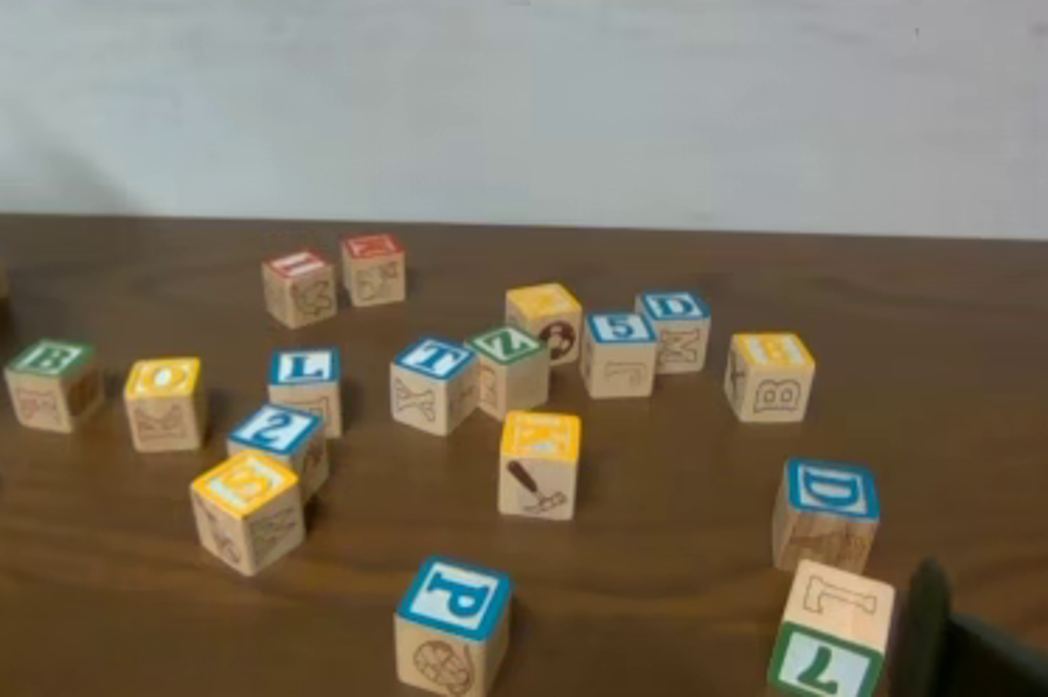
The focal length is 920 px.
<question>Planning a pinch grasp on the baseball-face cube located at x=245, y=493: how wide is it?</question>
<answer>4.4 cm.</answer>
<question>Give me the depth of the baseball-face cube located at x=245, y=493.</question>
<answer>33.2 cm.</answer>
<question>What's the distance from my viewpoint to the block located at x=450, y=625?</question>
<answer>27.7 cm.</answer>
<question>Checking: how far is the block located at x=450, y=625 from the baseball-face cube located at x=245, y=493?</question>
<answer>9.7 cm.</answer>
